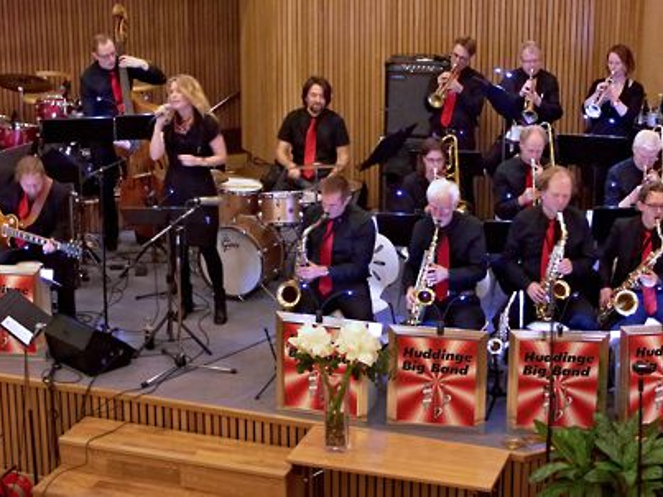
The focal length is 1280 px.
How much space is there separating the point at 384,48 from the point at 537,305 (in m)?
4.24

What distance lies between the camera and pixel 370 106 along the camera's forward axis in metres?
10.8

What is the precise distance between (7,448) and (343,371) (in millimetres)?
2185

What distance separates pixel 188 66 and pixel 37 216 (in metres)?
5.53

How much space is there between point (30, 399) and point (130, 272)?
225 centimetres

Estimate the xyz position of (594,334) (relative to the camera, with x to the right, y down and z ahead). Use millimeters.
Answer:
(1307, 429, 6352)

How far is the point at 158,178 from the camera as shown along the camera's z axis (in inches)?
374

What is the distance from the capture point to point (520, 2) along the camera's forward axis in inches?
410

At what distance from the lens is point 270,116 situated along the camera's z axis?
37.3 ft

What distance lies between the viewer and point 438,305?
23.1 ft

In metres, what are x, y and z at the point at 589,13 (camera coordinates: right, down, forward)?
(2.08, -1.89, 10.31)

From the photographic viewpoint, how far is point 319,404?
6674 millimetres

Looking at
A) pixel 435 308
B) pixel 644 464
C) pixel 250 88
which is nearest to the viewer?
pixel 644 464

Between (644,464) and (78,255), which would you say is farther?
(78,255)

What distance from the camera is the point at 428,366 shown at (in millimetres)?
6469

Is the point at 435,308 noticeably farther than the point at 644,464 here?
Yes

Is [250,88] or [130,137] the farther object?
[250,88]

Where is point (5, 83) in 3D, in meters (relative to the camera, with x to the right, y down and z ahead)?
(-2.72, -1.38, 10.79)

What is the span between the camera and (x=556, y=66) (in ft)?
34.3

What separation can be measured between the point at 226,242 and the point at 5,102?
14.9 feet

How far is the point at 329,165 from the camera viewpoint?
8.81 m

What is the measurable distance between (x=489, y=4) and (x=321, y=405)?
492 cm

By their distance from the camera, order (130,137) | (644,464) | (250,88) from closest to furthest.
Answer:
(644,464), (130,137), (250,88)
